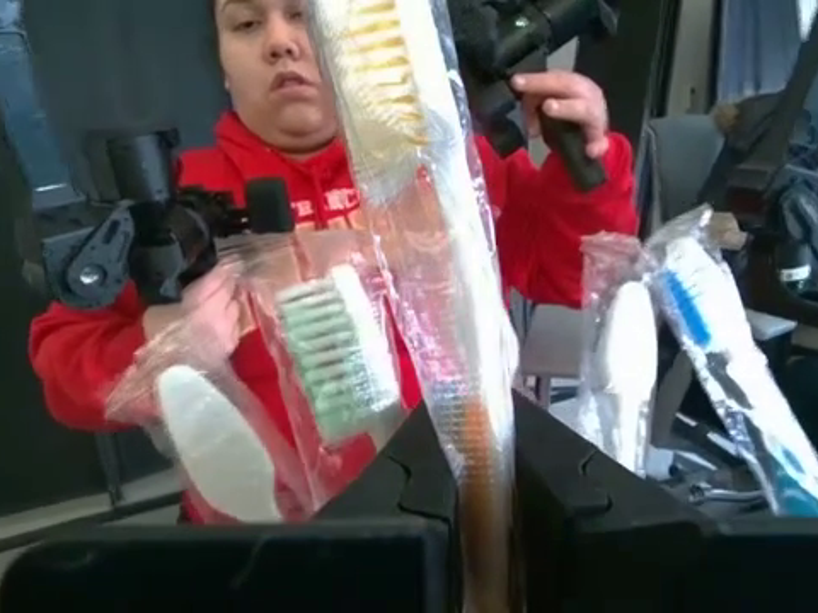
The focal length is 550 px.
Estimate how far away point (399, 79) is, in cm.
7.4
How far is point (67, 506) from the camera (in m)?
1.598
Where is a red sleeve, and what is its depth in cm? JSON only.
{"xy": [547, 215], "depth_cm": 56.8}
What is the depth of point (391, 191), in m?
0.077
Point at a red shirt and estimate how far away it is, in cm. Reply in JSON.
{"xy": [82, 341], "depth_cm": 48.0}
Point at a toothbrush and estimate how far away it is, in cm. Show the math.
Location: (699, 297)
Edge pixels: (713, 399), (767, 372)
Apparent size = sqrt((767 - 713)^2 + (399 - 372)^2) = 60 px
Physical size: about 1.6 cm
Depth = focal length * physical size / apparent size = 550 * 1.6 / 60 = 14.7 cm
